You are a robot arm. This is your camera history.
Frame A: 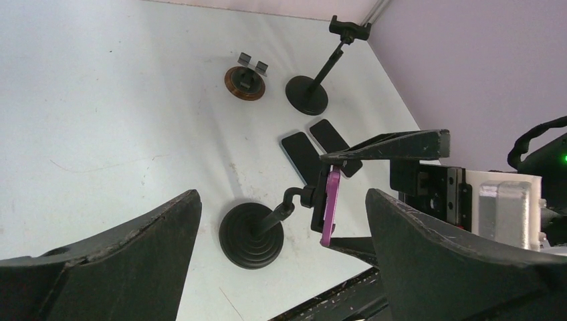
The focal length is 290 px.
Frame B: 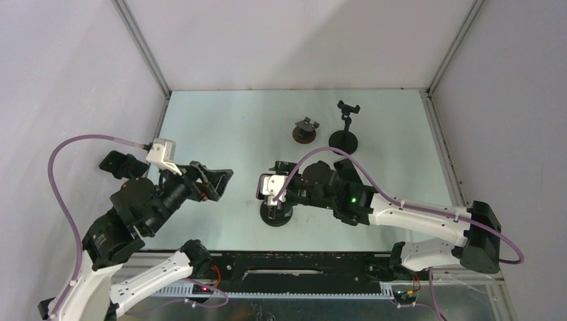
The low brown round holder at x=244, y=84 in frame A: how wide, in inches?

3.5 inches.

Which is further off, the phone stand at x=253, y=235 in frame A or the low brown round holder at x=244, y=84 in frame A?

The low brown round holder.

